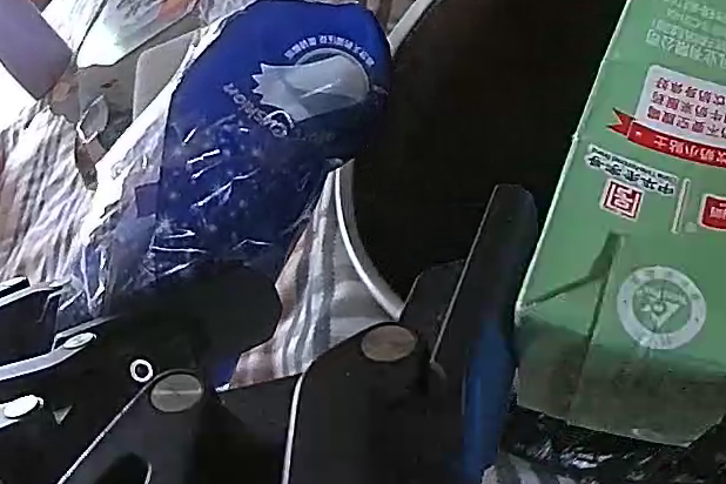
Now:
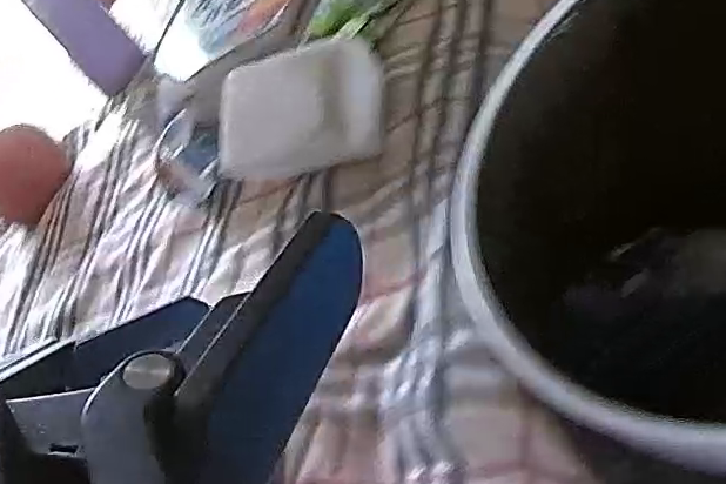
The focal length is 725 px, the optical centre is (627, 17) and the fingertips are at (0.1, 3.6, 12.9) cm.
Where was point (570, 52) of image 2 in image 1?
[453, 19]
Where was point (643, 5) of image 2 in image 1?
out of view
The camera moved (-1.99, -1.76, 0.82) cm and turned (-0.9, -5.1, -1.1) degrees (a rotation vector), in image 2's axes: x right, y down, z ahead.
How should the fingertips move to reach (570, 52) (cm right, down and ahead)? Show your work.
Same point in image 1: (453, 19)
Lens distortion: small
Corrected for the turn = (453, 19) rotated by (0.9, 5.1, 1.1) degrees = (520, 5)
Shift in x = 520 − 570 = -50 px
Pixels from centre = 520 − 627 = -107 px
Depth = (focal length × move right − pixels from centre × move ahead) / shift = (725 × (-1.99) − (-107) × 0.82) / (-50) = (-1442.75 − (-87.74)) / (-50) = -1355.01 / (-50) = 27.1 cm
Right of the camera = (x − centre x) × depth / focal length = (570 − 627) × 27.1 / 725 = -2.1 cm
Down from the camera = (y − centre y) × depth / focal length = (52 − 17) × 27.1 / 725 = 1.3 cm
From the fingertips = (right, down, depth) − fingertips = (-2.1, 1.3, 27.1) − (0.1, 3.6, 12.9) = (-2.2, -2.3, 14.2) cm
Would the fingertips close on that exact spot? no
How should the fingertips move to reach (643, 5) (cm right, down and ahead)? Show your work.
Same point in image 1: out of view, so can't triangulate
Depth by eye ≈ 27.5 cm
Right of the camera = (x − centre x) × depth / focal length = (643 − 627) × 27.5 / 725 = 0.6 cm
Down from the camera = (y − centre y) × depth / focal length = (5 − 17) × 27.5 / 725 = -0.5 cm
From the fingertips = (right, down, depth) − fingertips = (0.6, -0.5, 27.5) − (0.1, 3.6, 12.9) = (0.5, -4.1, 14.6) cm
Would the fingertips close on that exact spot? no
